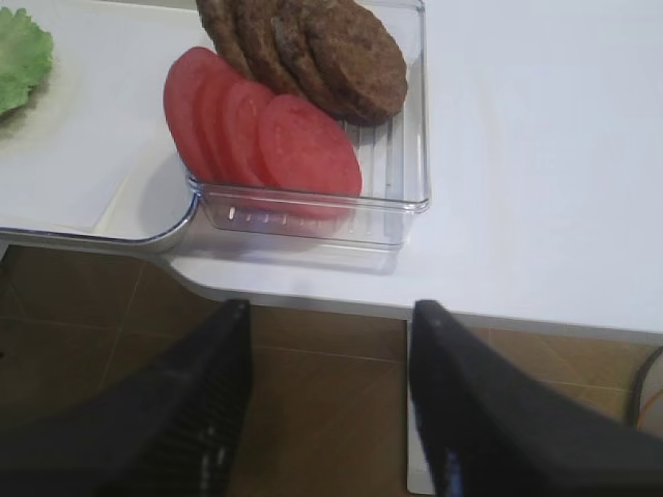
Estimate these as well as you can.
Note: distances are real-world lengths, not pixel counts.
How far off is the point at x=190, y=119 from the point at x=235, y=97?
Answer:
3.4 cm
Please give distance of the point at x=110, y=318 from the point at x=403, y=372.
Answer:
63.2 cm
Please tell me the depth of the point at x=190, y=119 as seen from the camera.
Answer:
26.6 cm
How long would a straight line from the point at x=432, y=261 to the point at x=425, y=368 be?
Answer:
20.8 cm
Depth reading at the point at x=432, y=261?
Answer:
31.0 cm
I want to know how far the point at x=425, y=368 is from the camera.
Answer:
10.7 cm
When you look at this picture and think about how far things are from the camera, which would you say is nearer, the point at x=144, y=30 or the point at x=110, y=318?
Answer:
the point at x=144, y=30
